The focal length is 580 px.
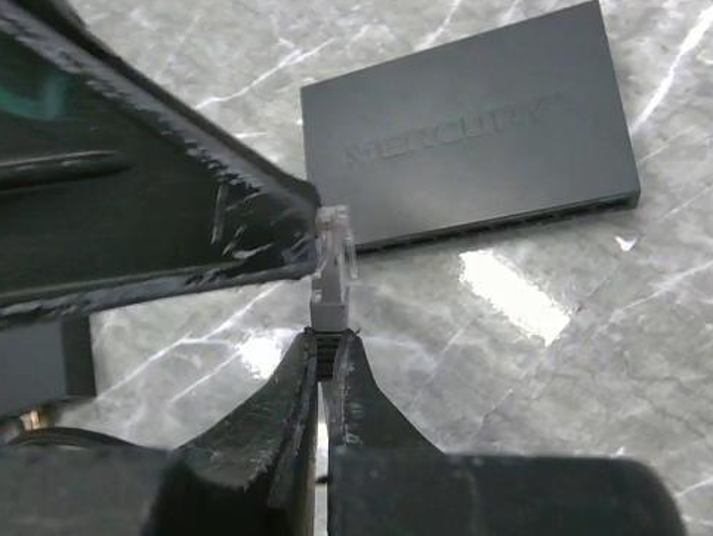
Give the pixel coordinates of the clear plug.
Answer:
(335, 258)

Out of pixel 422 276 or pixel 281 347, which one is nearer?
pixel 422 276

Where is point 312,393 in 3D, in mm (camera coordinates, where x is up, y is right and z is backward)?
(-22, -8, -103)

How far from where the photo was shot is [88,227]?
0.098 metres

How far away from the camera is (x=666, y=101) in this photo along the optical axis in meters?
0.282

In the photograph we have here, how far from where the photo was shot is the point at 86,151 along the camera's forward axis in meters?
0.097

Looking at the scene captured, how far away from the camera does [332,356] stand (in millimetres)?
126

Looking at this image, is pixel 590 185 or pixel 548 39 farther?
pixel 548 39

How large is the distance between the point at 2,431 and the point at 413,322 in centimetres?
29.0

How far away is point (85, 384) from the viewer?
0.360 metres

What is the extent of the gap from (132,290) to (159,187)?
1.8 cm

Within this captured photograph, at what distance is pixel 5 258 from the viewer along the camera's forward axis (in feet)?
0.318

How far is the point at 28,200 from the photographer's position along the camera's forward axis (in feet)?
0.316

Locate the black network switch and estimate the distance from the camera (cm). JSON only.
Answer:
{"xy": [471, 119], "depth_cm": 28.7}

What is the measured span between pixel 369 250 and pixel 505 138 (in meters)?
0.090

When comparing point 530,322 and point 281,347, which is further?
point 281,347

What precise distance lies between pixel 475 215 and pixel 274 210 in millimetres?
188

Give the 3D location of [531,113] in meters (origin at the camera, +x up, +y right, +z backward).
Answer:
(0.073, 0.083, -0.278)

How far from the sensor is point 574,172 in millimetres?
265
